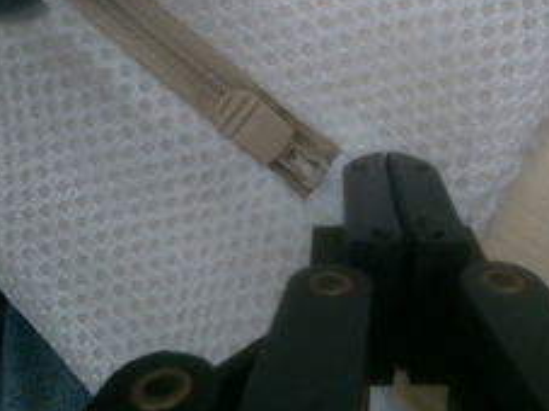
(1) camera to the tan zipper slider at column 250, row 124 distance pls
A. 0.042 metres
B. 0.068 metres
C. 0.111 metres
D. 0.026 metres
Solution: C
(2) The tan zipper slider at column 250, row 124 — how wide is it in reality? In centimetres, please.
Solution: 1.1 centimetres.
